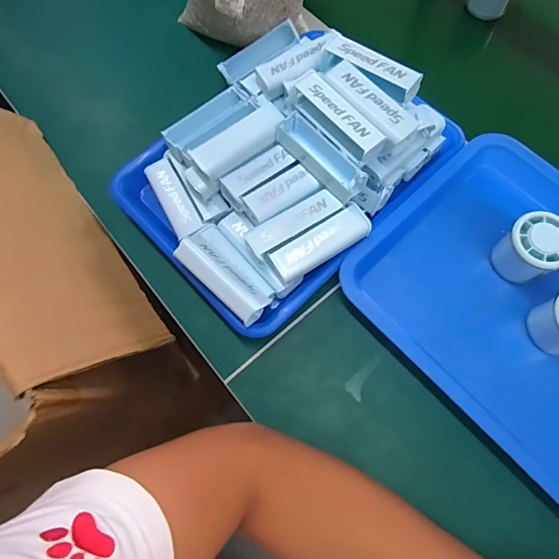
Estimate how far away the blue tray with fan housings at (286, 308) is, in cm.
42.9
